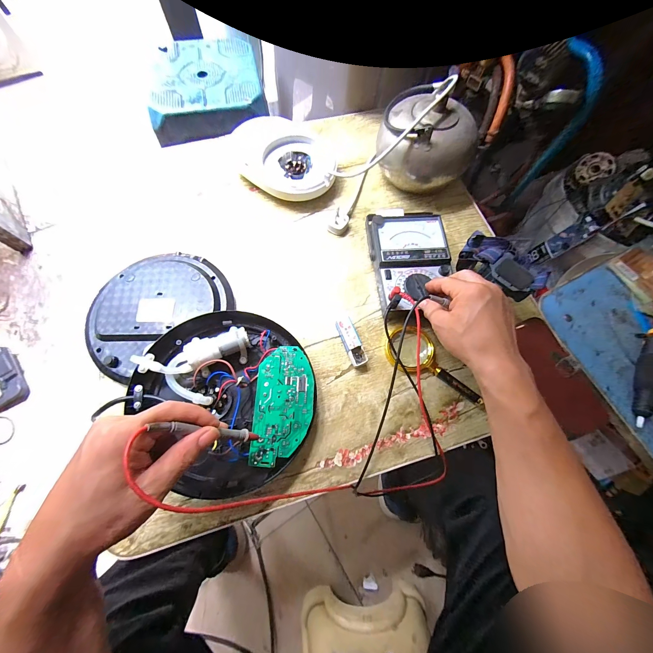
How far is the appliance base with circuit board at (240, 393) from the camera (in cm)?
36.1
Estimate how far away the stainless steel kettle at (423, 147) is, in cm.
49.0
